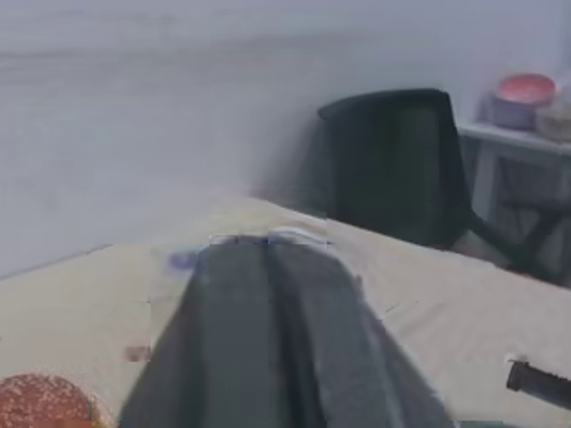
Q: Taking 1000 millimetres as the threshold, is the surface at x=70, y=39 beyond it from the camera?
[A] Yes [B] No
A: [B]
Q: What's the length of the vector from the surface at x=98, y=351 to the surface at x=285, y=243?
[A] 876 millimetres [B] 1332 millimetres [C] 576 millimetres
A: [C]
Q: Say the depth of the surface at x=557, y=298.
[A] 815 millimetres [B] 402 millimetres [C] 1652 millimetres [D] 3346 millimetres
A: [A]
Q: quick q: the surface at x=98, y=351 under 300 millimetres from the cam?
[A] Yes [B] No
A: [B]
